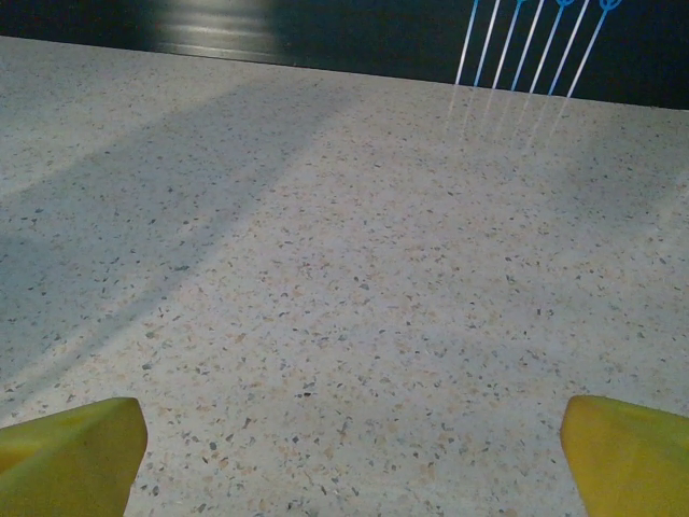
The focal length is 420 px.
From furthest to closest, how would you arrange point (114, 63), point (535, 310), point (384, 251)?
point (114, 63) → point (384, 251) → point (535, 310)

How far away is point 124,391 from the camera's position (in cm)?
18.2

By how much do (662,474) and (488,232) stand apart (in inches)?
8.35

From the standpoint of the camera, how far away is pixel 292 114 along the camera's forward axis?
1.169 feet

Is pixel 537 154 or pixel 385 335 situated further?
pixel 537 154

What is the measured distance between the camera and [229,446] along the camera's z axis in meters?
0.169

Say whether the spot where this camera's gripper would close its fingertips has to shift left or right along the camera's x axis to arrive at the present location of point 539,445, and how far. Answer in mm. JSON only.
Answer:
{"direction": "right", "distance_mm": 80}

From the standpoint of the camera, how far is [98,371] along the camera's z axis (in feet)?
0.617

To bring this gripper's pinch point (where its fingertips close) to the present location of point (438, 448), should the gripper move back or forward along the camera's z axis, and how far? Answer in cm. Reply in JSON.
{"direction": "forward", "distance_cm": 8.0}

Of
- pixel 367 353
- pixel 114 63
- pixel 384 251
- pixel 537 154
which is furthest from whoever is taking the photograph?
pixel 114 63

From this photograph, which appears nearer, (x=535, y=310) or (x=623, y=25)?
(x=535, y=310)

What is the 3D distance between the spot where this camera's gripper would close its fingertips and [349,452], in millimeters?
88

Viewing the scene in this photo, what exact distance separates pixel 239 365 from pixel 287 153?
0.178m

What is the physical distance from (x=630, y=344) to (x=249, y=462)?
0.194 meters

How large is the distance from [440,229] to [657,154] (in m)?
0.224

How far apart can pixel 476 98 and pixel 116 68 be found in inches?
13.61

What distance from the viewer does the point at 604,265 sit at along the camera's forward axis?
251 millimetres

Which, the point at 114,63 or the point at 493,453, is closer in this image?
the point at 493,453

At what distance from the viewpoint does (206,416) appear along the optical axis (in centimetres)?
17.7

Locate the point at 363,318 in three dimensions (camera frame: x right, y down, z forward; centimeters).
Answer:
(0.9, 2.8, 21.6)

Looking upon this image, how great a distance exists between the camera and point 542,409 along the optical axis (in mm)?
187

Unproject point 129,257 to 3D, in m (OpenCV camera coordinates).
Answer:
(-0.121, -0.003, 0.235)

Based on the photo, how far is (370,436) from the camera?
0.175 metres

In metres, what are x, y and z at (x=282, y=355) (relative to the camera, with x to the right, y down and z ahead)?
(-0.030, 0.044, 0.199)

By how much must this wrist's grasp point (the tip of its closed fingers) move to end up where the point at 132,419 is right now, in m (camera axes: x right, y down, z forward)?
(-0.047, -0.001, -0.003)

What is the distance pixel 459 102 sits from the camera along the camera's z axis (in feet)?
1.275

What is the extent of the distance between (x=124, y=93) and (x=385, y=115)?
23.1cm
